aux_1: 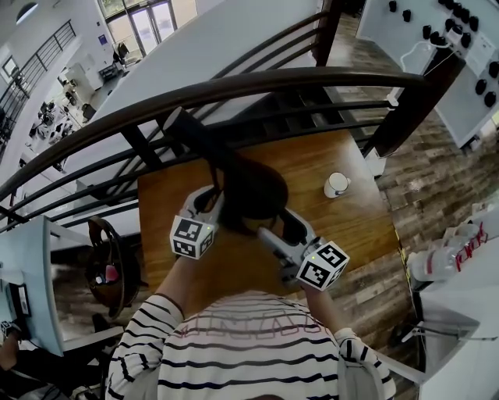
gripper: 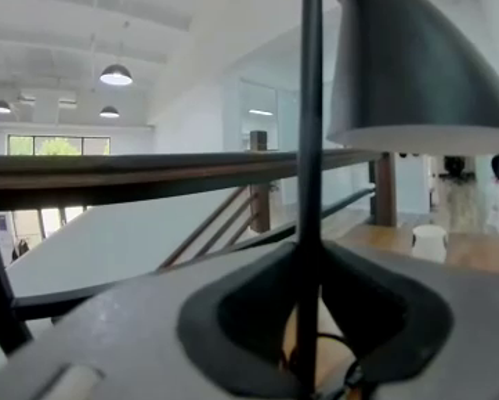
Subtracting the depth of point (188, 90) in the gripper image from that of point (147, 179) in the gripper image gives -326 cm.
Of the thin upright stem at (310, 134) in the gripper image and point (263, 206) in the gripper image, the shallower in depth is the thin upright stem at (310, 134) in the gripper image.
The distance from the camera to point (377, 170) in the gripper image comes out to 120 cm.
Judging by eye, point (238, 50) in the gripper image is 219 cm from the camera.
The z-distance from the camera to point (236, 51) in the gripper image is 222 cm.
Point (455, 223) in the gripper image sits 220 cm from the camera.
